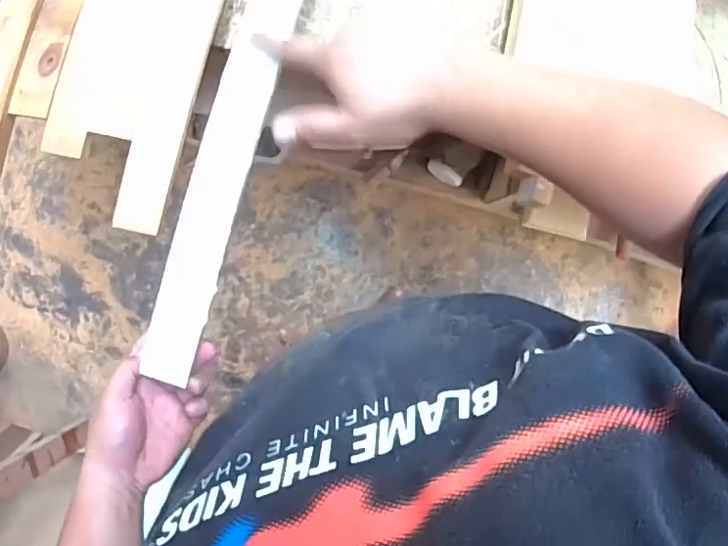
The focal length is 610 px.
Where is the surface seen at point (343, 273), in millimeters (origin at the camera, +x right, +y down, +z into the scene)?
(-47, 2, 1410)

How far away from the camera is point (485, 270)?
4.656 ft

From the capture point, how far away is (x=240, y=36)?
473 millimetres

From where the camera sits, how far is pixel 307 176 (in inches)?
55.04

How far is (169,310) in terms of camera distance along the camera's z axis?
48.0 cm

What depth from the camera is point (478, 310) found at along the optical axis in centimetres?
36.9

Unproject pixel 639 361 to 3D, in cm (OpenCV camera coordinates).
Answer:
(12.0, 3.5, 23.9)

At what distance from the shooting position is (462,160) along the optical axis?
1105 mm

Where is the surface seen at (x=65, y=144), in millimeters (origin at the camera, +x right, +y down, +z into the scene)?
(-252, -117, 467)

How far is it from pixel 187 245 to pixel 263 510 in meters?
0.274

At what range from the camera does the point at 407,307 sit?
14.73 inches

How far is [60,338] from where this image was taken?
1.360 meters

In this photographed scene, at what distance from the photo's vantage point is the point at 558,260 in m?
1.434

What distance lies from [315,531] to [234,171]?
31.7cm
